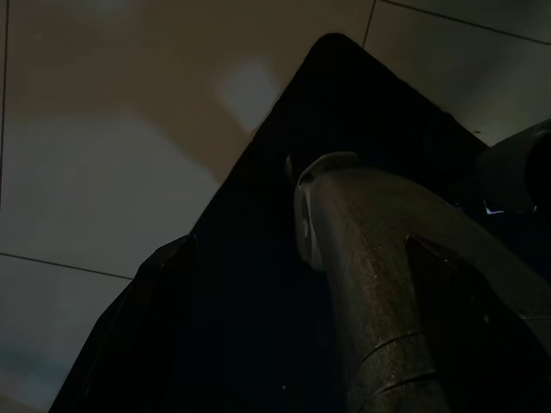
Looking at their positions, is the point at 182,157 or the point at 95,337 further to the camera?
the point at 182,157

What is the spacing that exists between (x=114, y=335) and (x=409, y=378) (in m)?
0.075

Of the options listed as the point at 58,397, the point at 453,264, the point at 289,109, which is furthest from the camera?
the point at 289,109

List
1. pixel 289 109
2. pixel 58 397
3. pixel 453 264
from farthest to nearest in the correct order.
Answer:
pixel 289 109 > pixel 453 264 > pixel 58 397

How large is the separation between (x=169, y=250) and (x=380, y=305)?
0.067 meters

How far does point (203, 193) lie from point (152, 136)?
12.5 cm

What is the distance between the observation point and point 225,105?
22.27 inches

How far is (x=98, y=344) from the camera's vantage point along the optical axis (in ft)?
0.219

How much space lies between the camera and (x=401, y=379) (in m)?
0.094

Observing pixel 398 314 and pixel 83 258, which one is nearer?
pixel 398 314

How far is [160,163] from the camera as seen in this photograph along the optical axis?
0.594m

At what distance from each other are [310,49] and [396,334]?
1.739 feet

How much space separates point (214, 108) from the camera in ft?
1.854

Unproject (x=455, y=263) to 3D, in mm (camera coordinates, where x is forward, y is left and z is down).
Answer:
(86, -45, 13)

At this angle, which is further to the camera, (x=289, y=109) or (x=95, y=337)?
(x=289, y=109)

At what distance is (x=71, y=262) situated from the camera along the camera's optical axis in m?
0.636

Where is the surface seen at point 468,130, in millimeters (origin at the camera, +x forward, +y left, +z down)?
(593, -331, -134)

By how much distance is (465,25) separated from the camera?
1.815ft

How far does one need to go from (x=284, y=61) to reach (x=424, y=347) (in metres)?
0.529

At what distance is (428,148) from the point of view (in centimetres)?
59.2

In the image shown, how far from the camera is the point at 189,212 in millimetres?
610

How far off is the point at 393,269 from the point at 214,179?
0.502 meters

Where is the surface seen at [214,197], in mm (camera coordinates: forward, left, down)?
(600, 102, -20)
